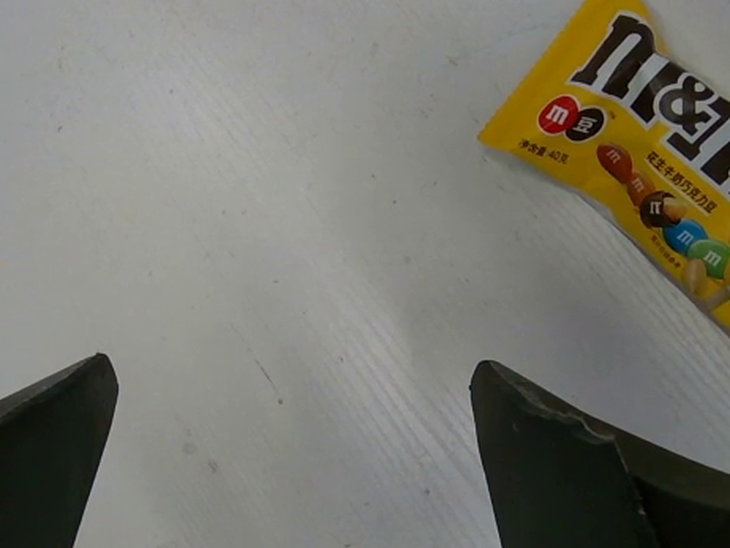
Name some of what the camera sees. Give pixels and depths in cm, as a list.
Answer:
- yellow candy packet [675, 179]: 19.8 cm

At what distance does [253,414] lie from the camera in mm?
271

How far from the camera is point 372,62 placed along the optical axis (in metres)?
0.26

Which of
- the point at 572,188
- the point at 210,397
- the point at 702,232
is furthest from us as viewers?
the point at 210,397

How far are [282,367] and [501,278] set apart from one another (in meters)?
0.10

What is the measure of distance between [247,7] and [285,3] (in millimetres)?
19

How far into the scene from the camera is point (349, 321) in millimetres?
256

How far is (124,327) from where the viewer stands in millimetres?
296

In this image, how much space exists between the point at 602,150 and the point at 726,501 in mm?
162

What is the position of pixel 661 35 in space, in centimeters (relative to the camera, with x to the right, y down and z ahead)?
(10.0, -8.0, 22.0)

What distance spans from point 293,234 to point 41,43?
0.18m

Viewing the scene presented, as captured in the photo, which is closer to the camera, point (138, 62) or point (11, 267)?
point (138, 62)

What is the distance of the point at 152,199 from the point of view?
291 mm

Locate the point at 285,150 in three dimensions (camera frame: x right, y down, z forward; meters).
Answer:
(-0.035, -0.053, 0.268)

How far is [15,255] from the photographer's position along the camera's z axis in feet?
1.06

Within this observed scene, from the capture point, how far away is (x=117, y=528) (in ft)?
0.97

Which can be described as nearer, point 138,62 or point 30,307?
point 138,62

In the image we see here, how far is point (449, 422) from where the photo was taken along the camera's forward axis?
0.792 ft
